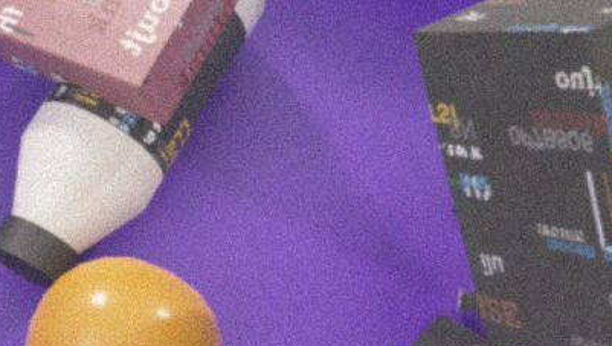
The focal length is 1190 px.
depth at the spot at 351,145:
47.0 cm
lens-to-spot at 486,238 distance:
35.5 cm
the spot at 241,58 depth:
47.6 cm
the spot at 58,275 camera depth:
40.4 cm
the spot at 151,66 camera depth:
38.2 cm
